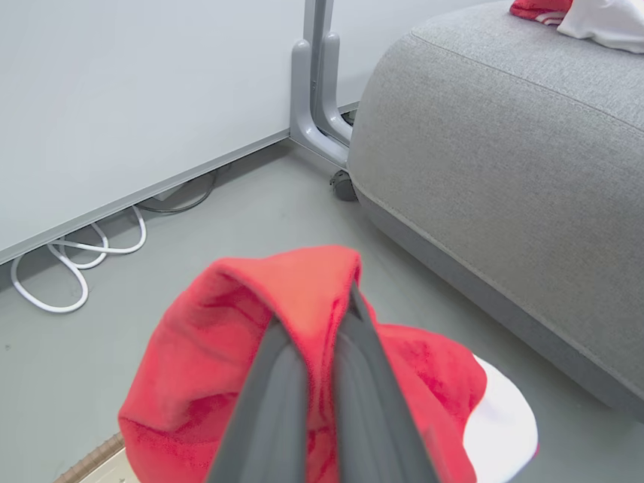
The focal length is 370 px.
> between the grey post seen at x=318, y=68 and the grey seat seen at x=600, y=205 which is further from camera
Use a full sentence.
Ranking the grey post seen at x=318, y=68 and the grey seat seen at x=600, y=205 by depth, the farther comes out as the grey post.
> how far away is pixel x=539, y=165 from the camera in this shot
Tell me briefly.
Pixel x=539, y=165 appears at a camera distance of 340 mm.
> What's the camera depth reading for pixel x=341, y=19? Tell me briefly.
The photo places pixel x=341, y=19 at a depth of 657 mm.
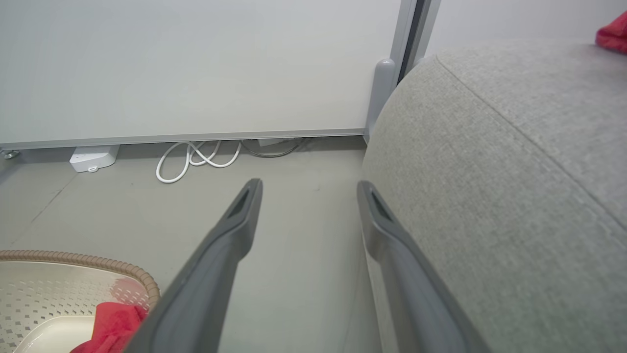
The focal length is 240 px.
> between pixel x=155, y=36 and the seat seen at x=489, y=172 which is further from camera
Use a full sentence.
Ranking pixel x=155, y=36 and the seat seen at x=489, y=172 by depth, the farther comes out as pixel x=155, y=36.
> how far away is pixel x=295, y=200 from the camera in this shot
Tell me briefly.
Pixel x=295, y=200 appears at a camera distance of 521 mm.
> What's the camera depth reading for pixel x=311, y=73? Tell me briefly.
The photo places pixel x=311, y=73 at a depth of 480 mm.
